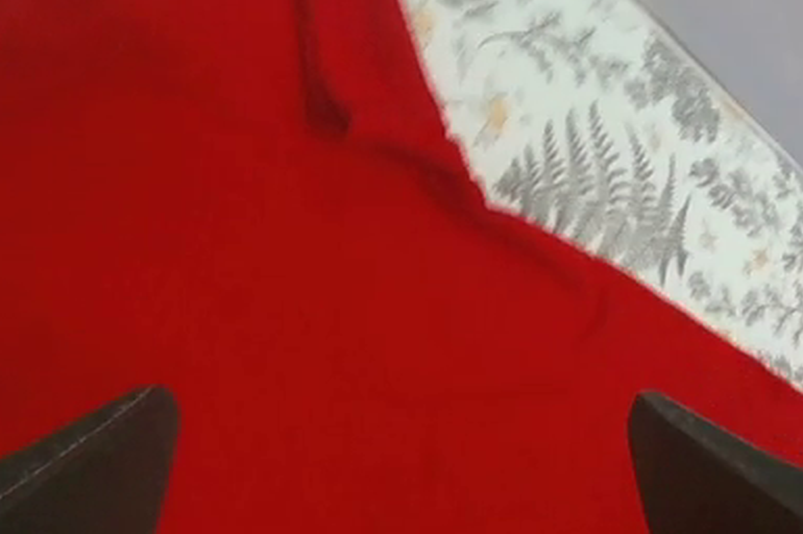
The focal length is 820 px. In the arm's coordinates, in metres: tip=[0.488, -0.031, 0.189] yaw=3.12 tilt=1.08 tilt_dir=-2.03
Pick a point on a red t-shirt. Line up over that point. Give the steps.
Red t-shirt: at (157, 155)
Going straight down, the gripper lands at: (100, 376)
Offset right in the image ≈ 0.017 m
Offset up in the image ≈ 0.079 m
Image right, in the arm's axes = (cos(yaw), sin(yaw)) = (cos(3.12), sin(3.12)) = (-1.000, 0.022)
Image up, in the arm's axes = (-sin(yaw), cos(yaw)) = (-0.022, -1.000)
Move = offset right * image right + offset up * image up = 0.017 * (-1.000, 0.022) + 0.079 * (-0.022, -1.000) = (-0.019, -0.079) m
New position = tip + move = (0.488, -0.031) + (-0.019, -0.079) = (0.469, -0.110) m
Length of the move = sqrt((-0.019)^2 + (-0.079)^2) = 0.081 m
Lined up to begin with (within 0.02 m)? 0.081 >= 0.02, so no
